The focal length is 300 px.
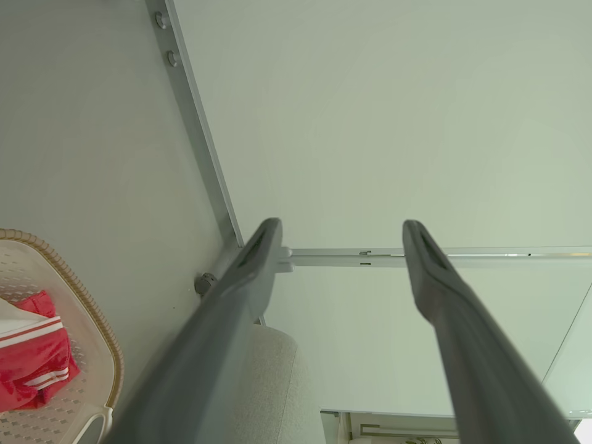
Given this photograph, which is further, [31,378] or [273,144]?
[273,144]

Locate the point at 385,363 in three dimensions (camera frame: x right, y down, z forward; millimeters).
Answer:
(384, 606, 1264)

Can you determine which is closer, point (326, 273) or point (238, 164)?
point (238, 164)

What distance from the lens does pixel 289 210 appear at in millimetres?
924

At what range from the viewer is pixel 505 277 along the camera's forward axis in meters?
0.900

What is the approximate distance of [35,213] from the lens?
49.3cm

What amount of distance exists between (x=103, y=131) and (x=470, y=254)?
99.2cm

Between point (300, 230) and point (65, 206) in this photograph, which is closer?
point (65, 206)

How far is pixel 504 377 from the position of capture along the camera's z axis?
5.5 cm

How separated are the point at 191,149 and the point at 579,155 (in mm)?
1019

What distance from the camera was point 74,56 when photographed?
0.544m

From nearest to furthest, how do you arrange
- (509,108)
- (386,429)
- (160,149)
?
(509,108) < (160,149) < (386,429)

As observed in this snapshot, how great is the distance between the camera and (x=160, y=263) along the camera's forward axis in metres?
0.764

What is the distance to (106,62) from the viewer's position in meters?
0.609

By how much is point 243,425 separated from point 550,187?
2.967 feet

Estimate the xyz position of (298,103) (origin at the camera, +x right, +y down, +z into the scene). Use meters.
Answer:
(0.008, -0.293, 0.735)

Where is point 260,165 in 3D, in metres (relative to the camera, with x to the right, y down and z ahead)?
(-0.096, -0.159, 0.856)

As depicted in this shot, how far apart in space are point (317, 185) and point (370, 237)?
239 mm

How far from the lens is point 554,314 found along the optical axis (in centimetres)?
94.9

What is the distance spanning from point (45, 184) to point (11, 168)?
2.12 inches

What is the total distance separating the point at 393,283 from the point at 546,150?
592mm

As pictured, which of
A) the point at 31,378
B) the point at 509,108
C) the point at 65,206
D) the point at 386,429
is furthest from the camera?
the point at 386,429

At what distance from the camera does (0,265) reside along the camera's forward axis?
381 mm
